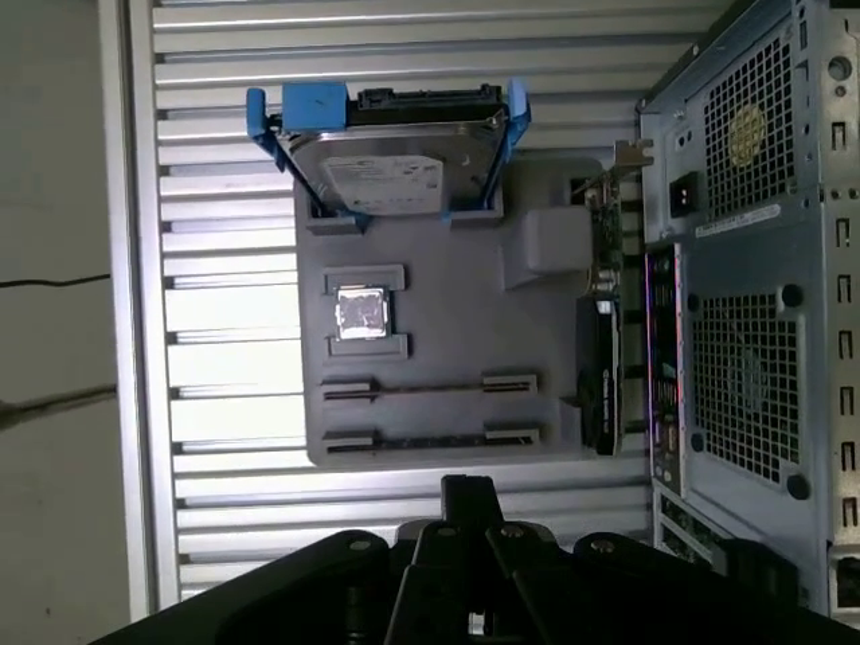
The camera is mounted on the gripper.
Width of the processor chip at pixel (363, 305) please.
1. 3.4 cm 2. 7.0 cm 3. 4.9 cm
1
